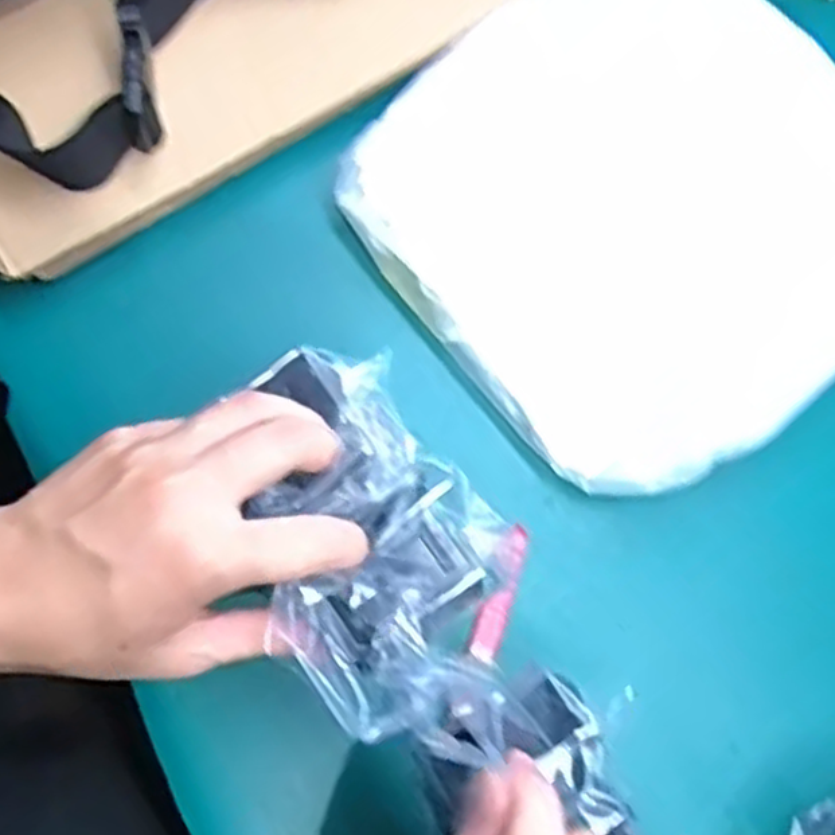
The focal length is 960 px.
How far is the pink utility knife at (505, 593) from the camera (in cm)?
44.7
